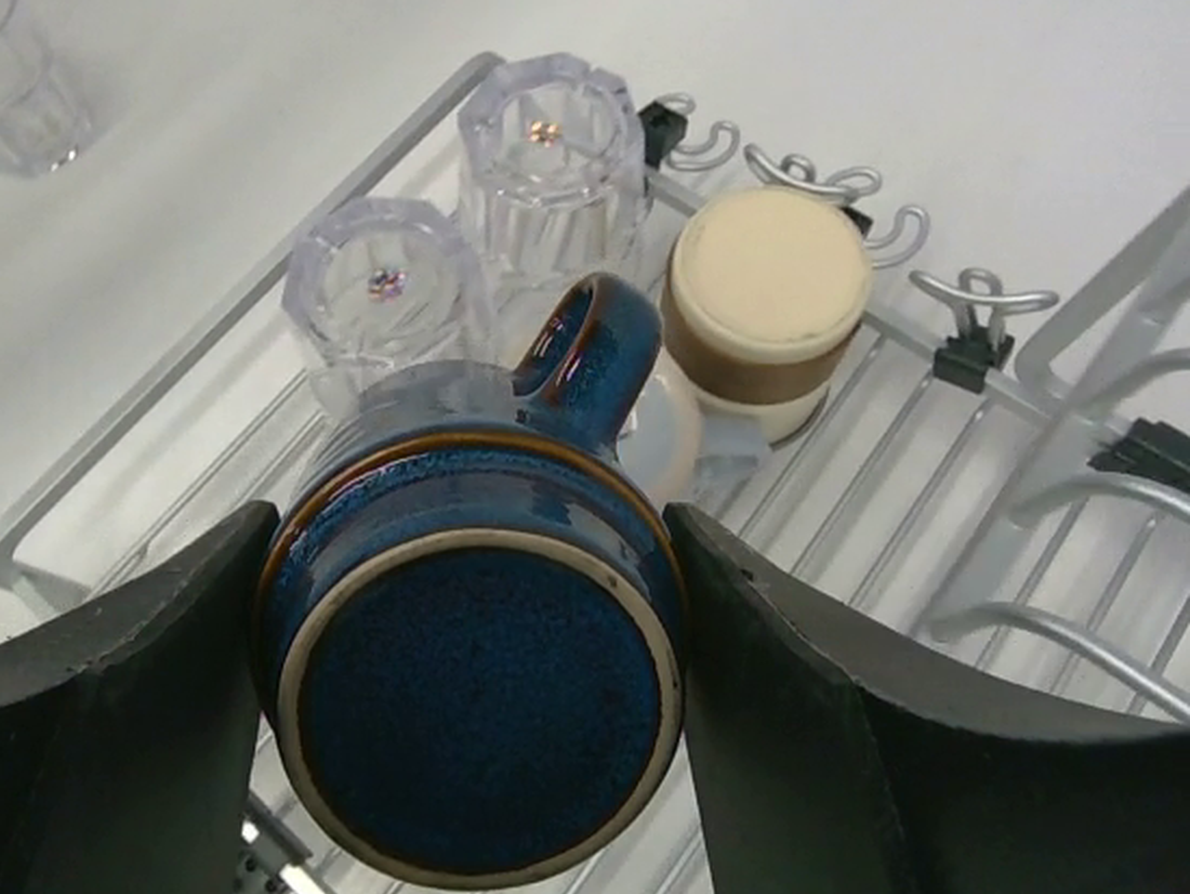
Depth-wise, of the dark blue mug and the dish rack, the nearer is the dark blue mug.
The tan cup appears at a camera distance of 27.6 cm.
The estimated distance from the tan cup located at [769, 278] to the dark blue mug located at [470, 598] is 20.9 cm.
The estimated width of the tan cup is 6.2 cm.
